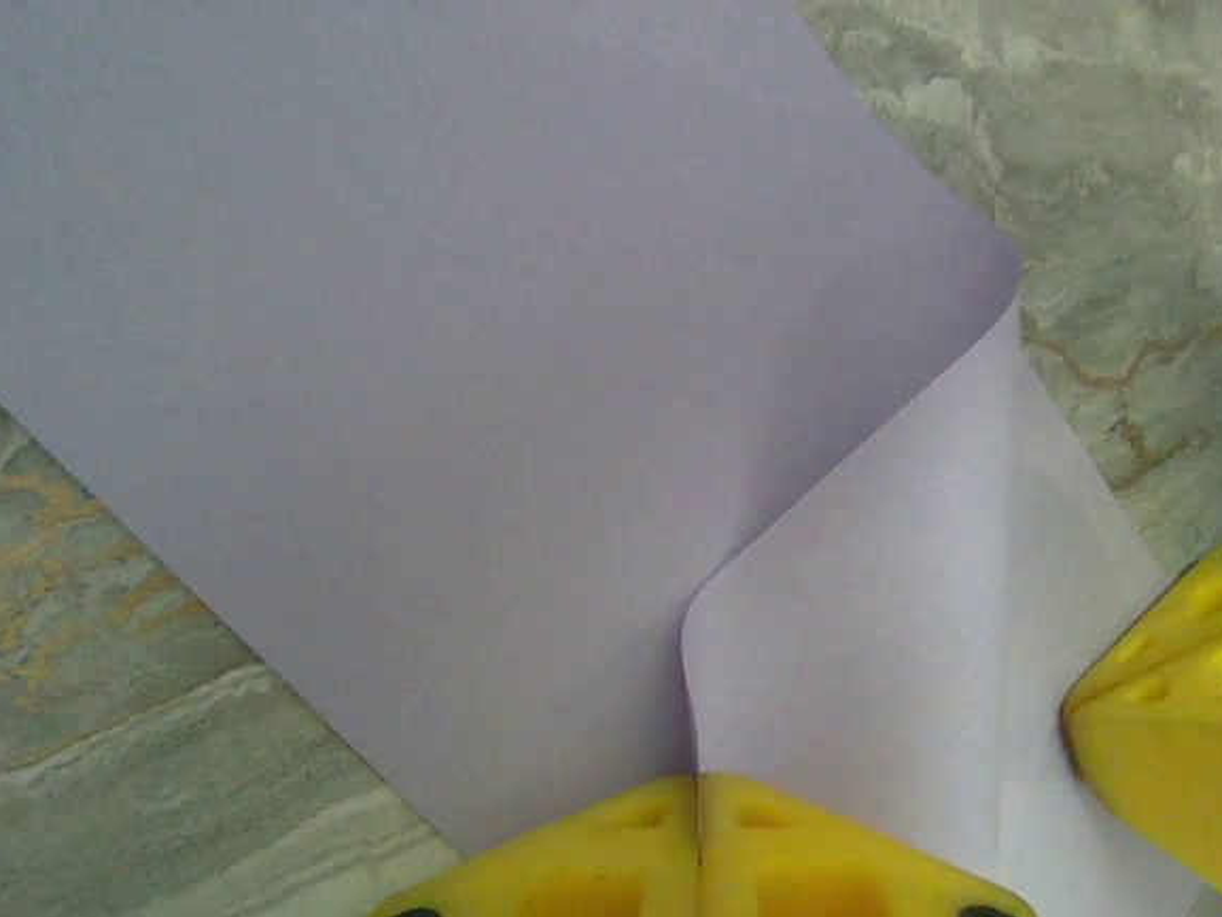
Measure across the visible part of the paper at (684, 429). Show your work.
Actual size ≈ 12.5 cm
Edge pixels: (30, 429), (1066, 429)
Apparent size = 1066 - 30 = 1036 px
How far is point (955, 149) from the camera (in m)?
0.117
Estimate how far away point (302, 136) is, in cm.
8.2
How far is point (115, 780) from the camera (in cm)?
7.4
